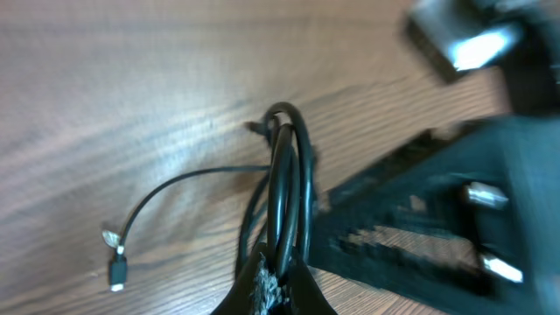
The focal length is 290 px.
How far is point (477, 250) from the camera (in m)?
0.094
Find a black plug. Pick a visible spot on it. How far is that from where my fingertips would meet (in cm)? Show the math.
Where the fingertips would meet: pixel (278, 258), depth ≈ 9.5 cm
Black plug: pixel (117, 265), depth ≈ 23.9 cm
Forward = object depth - fingertip depth = 23.9 - 9.5 = 14.4 cm
Right of the fingertips ≈ -13.7 cm
Down from the fingertips ≈ 5.8 cm
Distance = √(forward² + right² + down²) = √(14.4² + (-13.7)² + 5.8²) = 20.7 cm
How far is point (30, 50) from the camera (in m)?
0.236
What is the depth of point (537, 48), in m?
0.105
